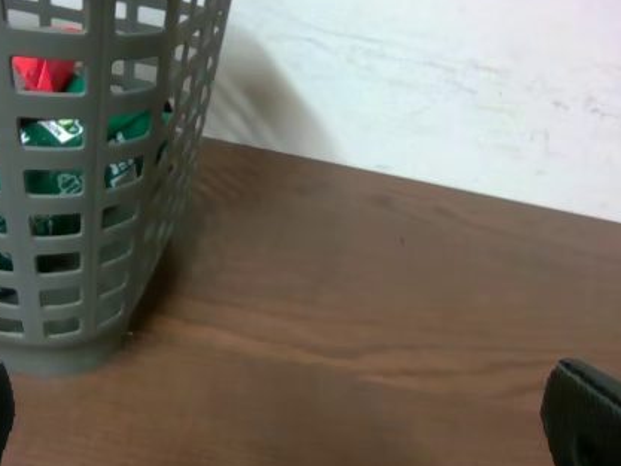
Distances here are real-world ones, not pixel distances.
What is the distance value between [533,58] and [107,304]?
20.66 inches

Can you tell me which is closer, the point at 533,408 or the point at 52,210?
the point at 52,210

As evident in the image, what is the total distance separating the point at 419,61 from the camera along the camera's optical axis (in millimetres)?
561

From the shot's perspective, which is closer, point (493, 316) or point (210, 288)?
point (210, 288)

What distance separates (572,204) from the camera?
64.8cm

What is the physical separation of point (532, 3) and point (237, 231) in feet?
1.314

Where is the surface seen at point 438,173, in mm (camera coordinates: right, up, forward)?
(164, 77, 633)

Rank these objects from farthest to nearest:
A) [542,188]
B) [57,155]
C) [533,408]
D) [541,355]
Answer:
[542,188], [541,355], [533,408], [57,155]

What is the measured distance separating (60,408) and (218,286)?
0.146 metres

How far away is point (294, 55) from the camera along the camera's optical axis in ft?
1.846

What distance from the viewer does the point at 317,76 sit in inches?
22.59

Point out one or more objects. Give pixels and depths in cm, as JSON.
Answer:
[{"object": "pale wall", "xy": [483, 82], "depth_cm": 57.1}]

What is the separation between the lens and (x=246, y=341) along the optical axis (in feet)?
1.106

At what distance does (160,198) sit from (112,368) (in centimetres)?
11.3

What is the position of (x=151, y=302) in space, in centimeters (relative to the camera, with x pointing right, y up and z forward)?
(-11.7, -5.1, 34.9)

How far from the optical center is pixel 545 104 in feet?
1.907

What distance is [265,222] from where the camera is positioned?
47.5cm

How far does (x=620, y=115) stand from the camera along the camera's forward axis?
585 mm
